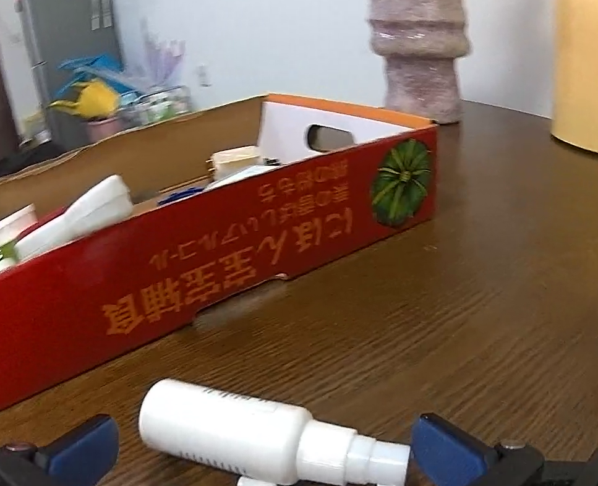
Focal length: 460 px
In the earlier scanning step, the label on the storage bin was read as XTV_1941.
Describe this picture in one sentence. A small white bottle lies between two blue-padded gripper fingers on a dark wooden table, with a red cardboard box holding assorted items behind it.
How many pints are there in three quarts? There are six pints in three quarts.
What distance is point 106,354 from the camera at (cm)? Depth: 21.5 centimeters.
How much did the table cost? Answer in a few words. Can't tell from the photo.
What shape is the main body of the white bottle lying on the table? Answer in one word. Cylindrical
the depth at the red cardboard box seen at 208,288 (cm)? It's 23.8 centimeters away.
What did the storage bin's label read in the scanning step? The storage bin's label read XTV_1941.
